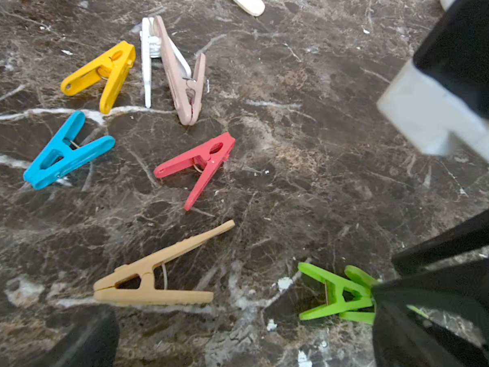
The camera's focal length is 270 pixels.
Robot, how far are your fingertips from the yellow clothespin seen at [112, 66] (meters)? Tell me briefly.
About 0.174 m straight-line.
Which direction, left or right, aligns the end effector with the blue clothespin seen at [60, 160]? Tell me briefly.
Left, that's it.
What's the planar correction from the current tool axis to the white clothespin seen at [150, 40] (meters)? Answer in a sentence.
The move is 0.069 m to the left and 0.072 m up.
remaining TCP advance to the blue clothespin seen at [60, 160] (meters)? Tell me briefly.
0.089 m.
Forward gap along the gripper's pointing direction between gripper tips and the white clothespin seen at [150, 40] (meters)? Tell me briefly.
Estimated 0.160 m.
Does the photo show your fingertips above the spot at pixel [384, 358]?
Yes.
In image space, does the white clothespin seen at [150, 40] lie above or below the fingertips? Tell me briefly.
The white clothespin seen at [150, 40] appears above the fingertips in the picture.
